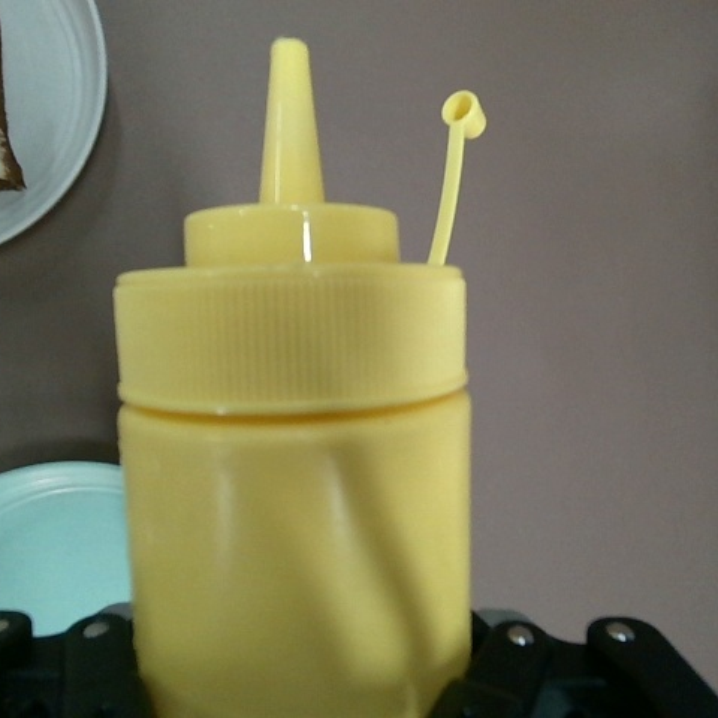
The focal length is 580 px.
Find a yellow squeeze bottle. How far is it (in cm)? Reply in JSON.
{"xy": [295, 418], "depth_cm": 6.7}
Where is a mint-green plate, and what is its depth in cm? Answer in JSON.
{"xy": [29, 542], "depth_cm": 30.3}
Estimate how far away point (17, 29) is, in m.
0.288
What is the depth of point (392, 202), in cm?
34.3
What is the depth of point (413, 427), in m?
0.073
